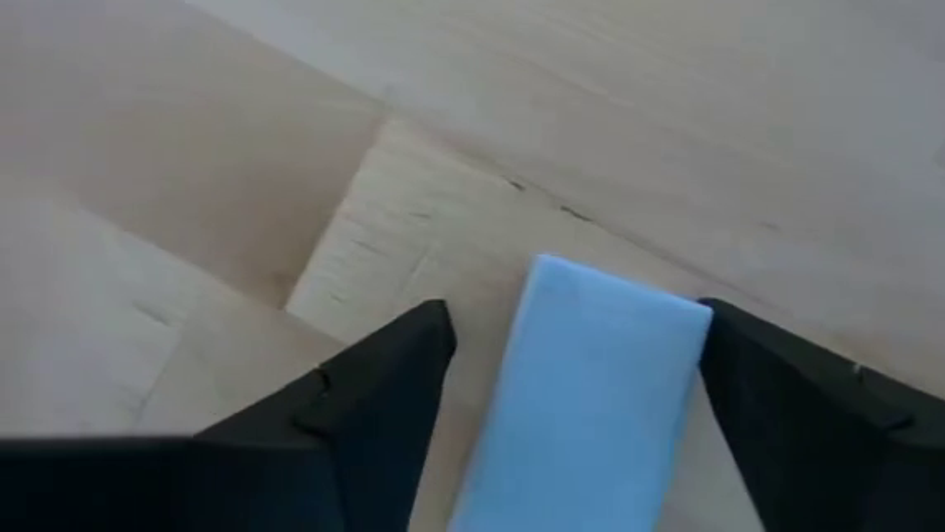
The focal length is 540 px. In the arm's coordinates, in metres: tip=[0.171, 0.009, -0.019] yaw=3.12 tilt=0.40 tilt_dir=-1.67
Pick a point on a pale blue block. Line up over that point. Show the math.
Pale blue block: pixel (577, 408)
Going straight down, the gripper lands at: (578, 324)
Gap right in the image ≈ -0.002 m
Gap up in the image ≈ -0.013 m
Image right, in the arm's axes = (cos(yaw), sin(yaw)) = (cos(3.12), sin(3.12)) = (-1.000, 0.022)
Image up, in the arm's axes = (-sin(yaw), cos(yaw)) = (-0.022, -1.000)
Move = gap right × image right + gap up × image up = -0.002 × (-1.000, 0.022) + (-0.013) × (-0.022, -1.000) = (0.002, 0.013) m
New position = tip + move = (0.171, 0.009) + (0.002, 0.013) = (0.173, 0.022) m
Distance to move = √(0.002² + 0.013²) = 0.013 m
Lined up already (within 0.02 m)? 0.013 < 0.02, so yes
